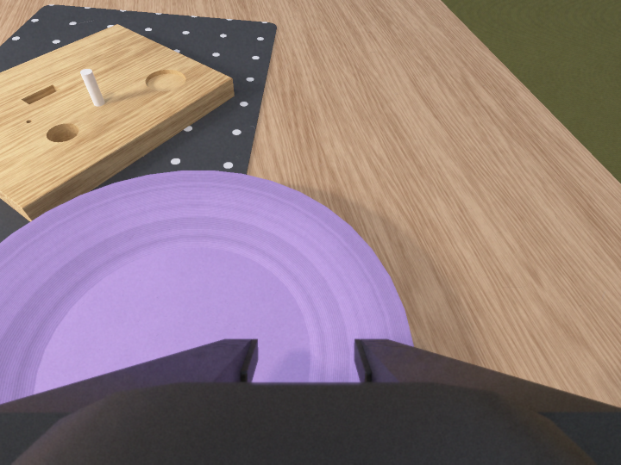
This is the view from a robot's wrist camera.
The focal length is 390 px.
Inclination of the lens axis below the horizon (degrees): 52
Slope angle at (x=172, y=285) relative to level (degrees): 0
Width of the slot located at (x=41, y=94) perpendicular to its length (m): 0.011
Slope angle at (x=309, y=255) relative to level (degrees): 23
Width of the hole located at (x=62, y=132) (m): 0.023
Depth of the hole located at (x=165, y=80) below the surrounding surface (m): 0.004
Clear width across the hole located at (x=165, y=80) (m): 0.035
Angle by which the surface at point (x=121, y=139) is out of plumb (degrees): 90
